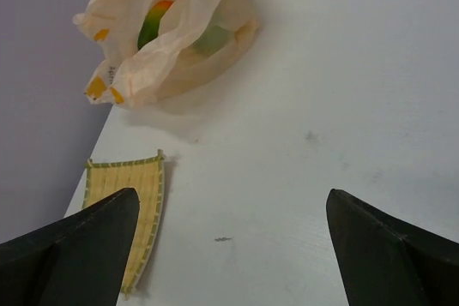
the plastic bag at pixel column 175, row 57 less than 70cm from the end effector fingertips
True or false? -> true
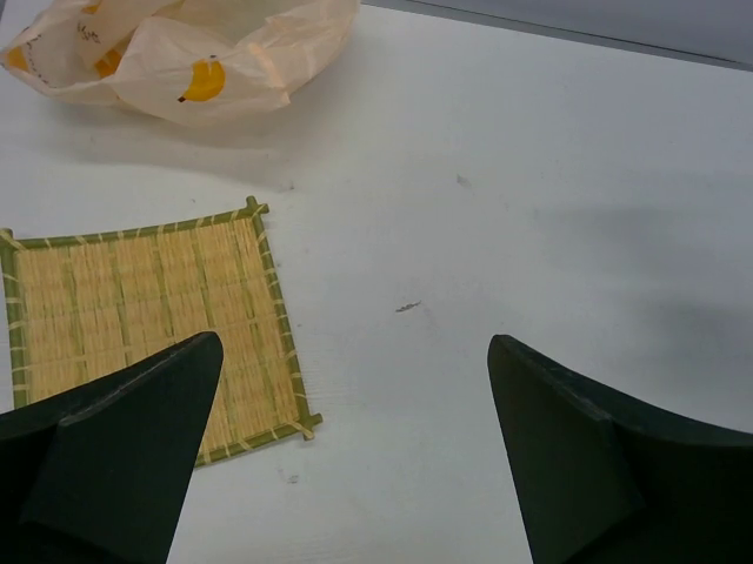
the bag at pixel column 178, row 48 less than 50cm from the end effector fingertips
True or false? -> true
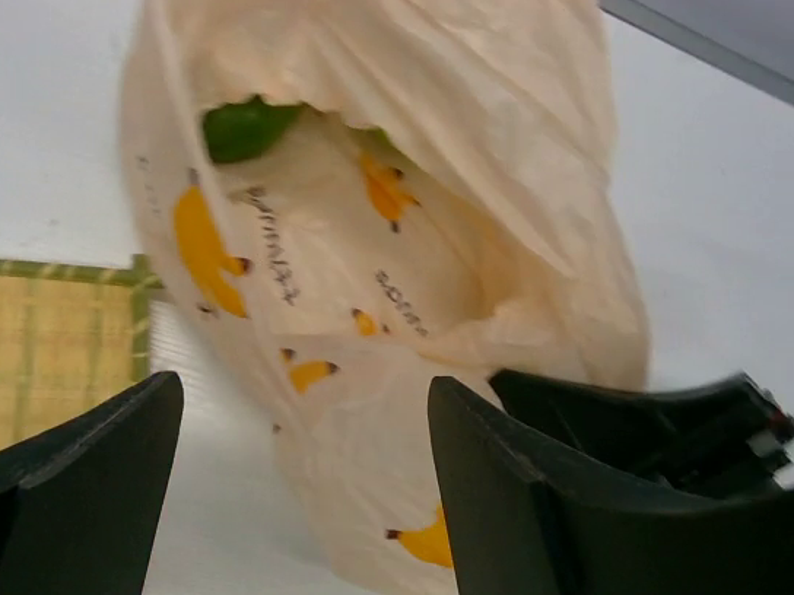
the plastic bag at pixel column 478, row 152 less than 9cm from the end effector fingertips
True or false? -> false
